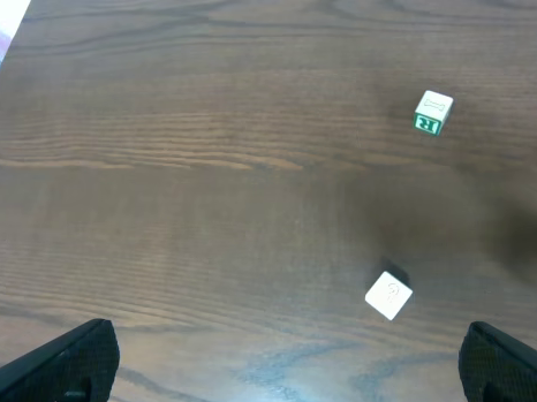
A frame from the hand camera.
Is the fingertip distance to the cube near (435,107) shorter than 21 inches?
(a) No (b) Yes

b

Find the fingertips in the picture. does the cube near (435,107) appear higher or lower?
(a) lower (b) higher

b

